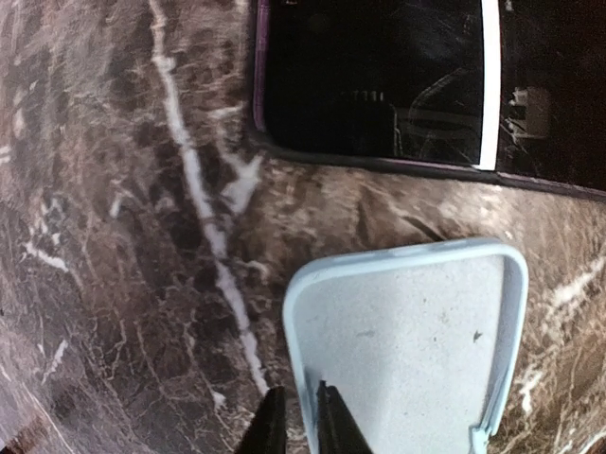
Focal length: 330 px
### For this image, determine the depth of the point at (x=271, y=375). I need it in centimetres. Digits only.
12.0

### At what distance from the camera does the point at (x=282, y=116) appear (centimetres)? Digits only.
8.2

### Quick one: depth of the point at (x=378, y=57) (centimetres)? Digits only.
7.2

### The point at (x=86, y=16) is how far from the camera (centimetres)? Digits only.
9.6

